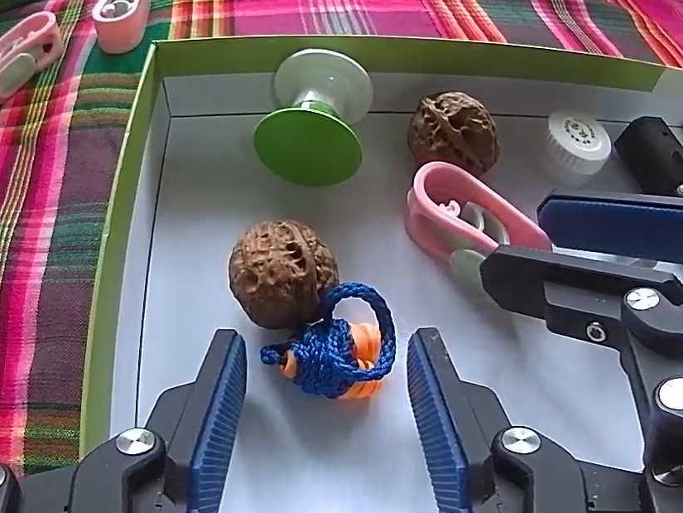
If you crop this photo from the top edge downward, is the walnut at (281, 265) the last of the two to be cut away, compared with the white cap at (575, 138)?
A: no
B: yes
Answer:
B
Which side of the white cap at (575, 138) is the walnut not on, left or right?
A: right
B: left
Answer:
A
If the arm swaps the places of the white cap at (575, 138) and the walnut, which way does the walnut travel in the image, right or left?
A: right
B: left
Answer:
A
